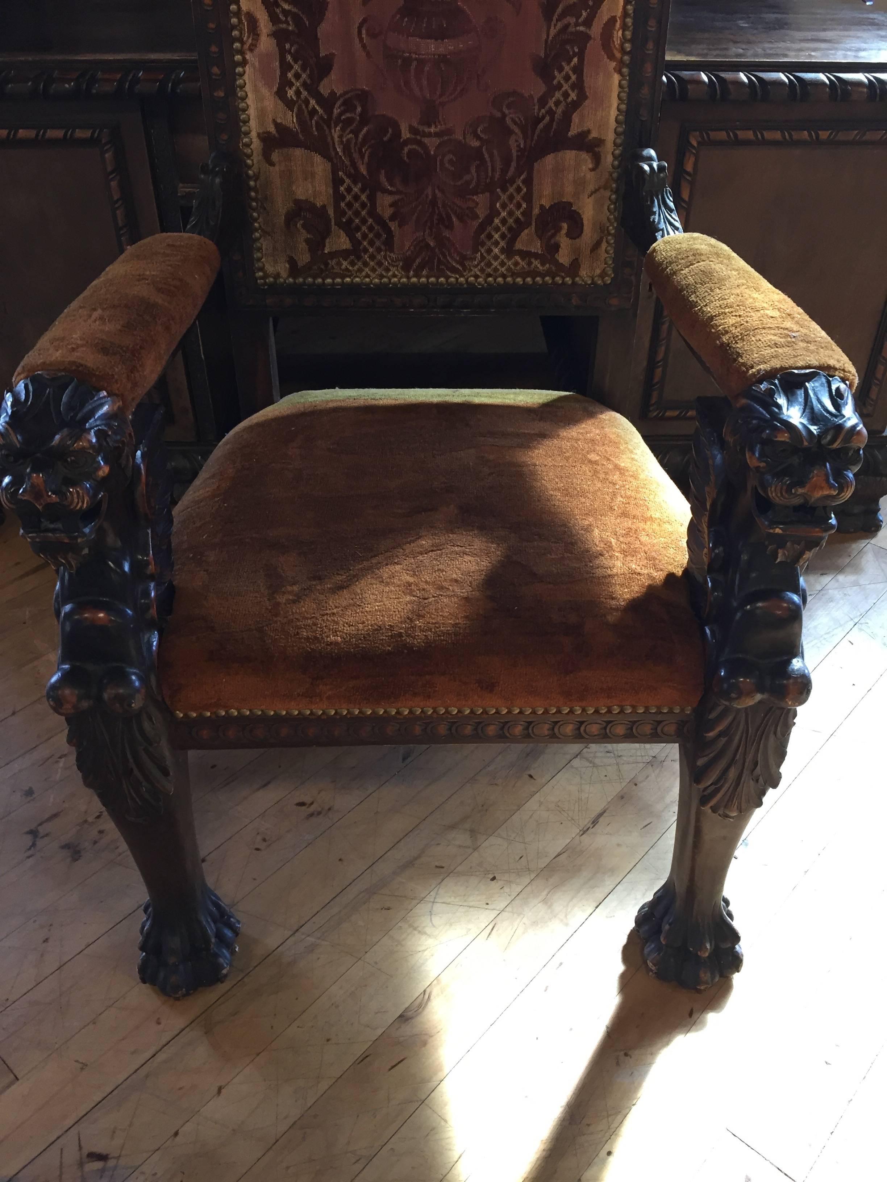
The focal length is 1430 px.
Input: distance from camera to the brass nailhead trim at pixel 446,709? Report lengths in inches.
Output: 55.3
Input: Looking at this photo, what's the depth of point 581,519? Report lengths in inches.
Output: 58.8
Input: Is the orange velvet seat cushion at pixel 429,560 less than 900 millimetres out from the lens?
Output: no
